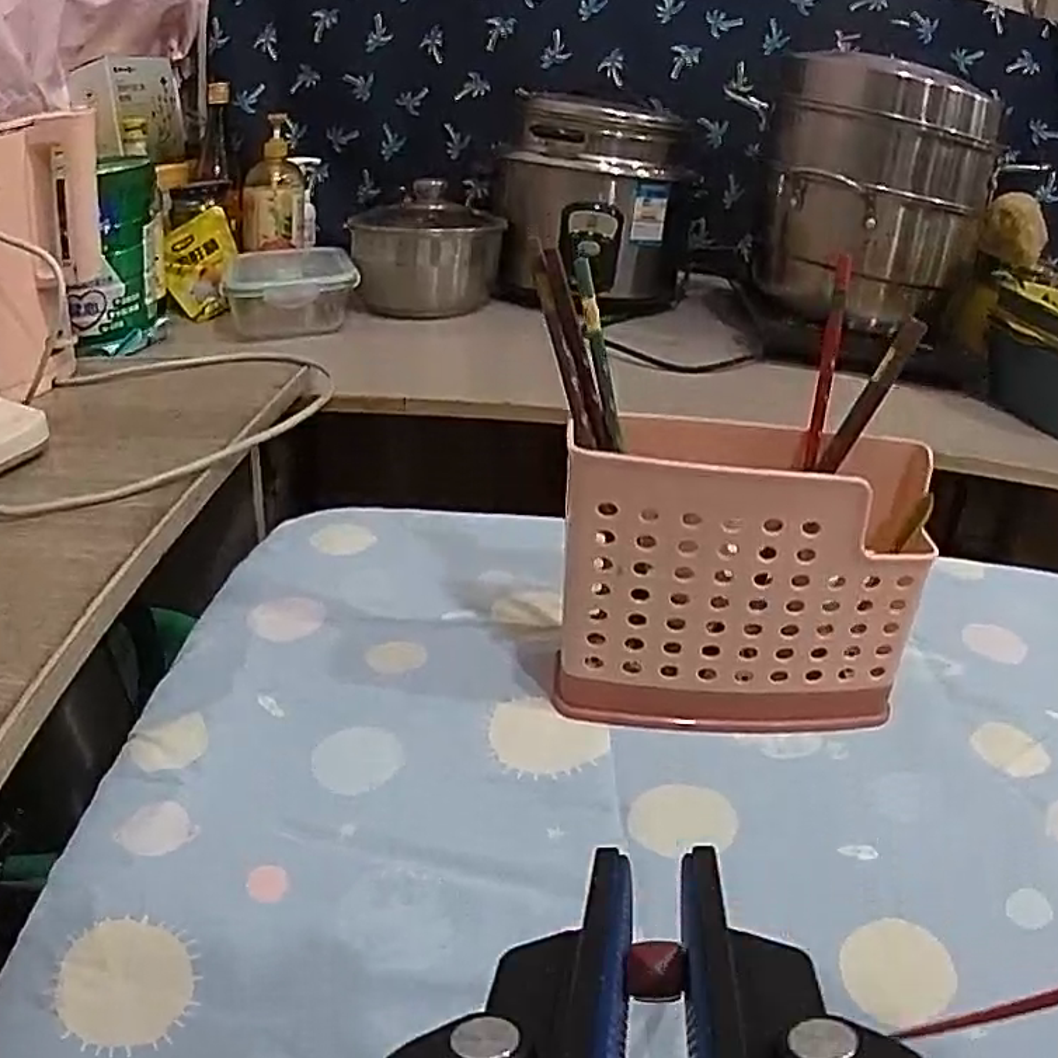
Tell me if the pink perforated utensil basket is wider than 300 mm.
No
